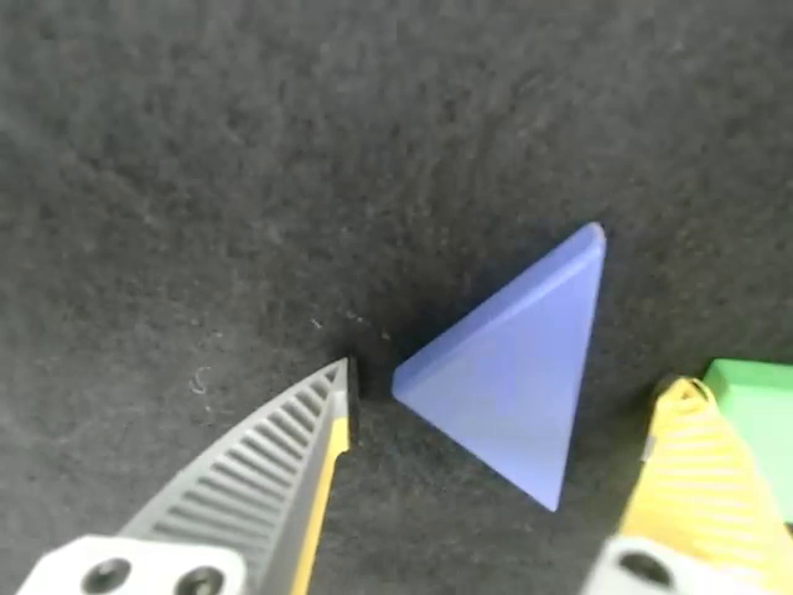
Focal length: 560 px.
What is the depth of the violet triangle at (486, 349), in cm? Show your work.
True span ≈ 2.8 cm
Edge pixels: (432, 339), (583, 368)
Span in pixels = √((583 - 432)² + (368 - 339)²) = 154 px
Depth = focal length × true span / span in pixels = 560 × 2.8 / 154 = 10.2 cm
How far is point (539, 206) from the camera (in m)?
0.087
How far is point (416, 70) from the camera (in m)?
0.075
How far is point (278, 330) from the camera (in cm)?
10.8
